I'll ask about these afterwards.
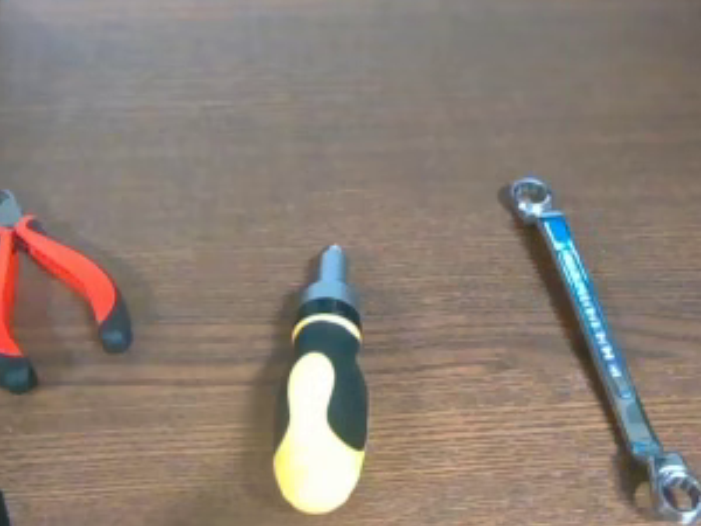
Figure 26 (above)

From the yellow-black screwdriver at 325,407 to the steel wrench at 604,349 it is 113 mm.
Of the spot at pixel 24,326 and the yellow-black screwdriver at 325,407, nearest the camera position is the yellow-black screwdriver at 325,407.
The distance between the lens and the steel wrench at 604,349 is 281 mm.
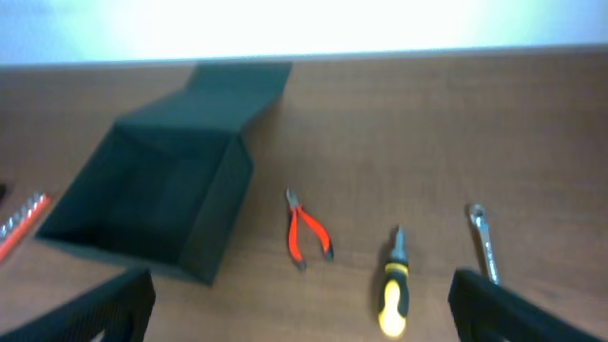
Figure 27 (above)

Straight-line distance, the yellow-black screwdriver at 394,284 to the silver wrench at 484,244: 125 mm.
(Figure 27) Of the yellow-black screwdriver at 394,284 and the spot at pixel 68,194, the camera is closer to the yellow-black screwdriver at 394,284.
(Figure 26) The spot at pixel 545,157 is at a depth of 370 mm.
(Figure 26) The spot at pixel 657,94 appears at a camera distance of 412 mm.
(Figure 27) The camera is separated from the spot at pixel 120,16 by 594 mm.
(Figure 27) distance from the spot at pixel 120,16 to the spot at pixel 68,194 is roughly 393 mm
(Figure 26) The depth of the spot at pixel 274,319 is 297 mm.
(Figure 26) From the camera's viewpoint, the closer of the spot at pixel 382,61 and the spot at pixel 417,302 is the spot at pixel 417,302.
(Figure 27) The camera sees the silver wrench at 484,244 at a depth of 352 mm.
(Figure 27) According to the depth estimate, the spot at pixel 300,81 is 557 mm from the camera.
